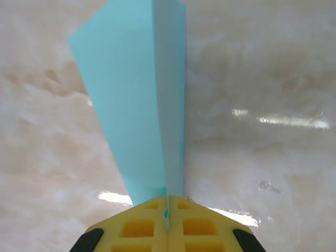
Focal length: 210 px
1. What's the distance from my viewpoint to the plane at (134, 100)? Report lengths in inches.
5.9 in
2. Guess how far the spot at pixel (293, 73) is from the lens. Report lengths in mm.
126 mm
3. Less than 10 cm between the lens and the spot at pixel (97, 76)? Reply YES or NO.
NO
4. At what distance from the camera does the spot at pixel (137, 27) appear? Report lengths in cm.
14.3 cm
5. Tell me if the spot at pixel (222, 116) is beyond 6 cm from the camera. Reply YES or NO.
YES
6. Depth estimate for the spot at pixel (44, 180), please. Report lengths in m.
0.170 m
